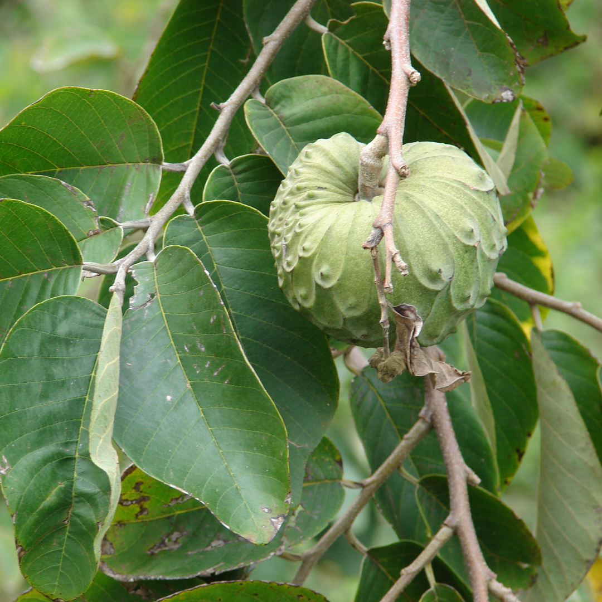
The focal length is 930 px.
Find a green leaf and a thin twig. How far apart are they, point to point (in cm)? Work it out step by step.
Green leaf: pixel (264, 321), depth ~ 42.2 cm
Thin twig: pixel (363, 496), depth ~ 49.7 cm
Offset across the image ~ 10.8 cm
Depth offset = 49.7 - 42.2 = 7.5 cm
Straight-line distance = sqrt(offset across the image**2 + depth offset**2) = sqrt(10.8**2 + 7.5**2) = 13.1 cm
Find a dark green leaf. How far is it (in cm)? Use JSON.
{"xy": [198, 400], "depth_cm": 38.6}
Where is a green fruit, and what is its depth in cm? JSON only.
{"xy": [422, 234], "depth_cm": 38.4}
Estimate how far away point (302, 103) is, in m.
0.45
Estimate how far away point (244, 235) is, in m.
0.42
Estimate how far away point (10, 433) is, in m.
0.38
